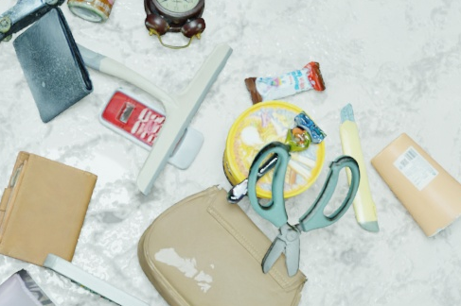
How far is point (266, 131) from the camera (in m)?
1.022
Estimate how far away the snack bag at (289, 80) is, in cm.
114.6
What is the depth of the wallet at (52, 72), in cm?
109.5
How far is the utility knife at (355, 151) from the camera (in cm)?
113.7
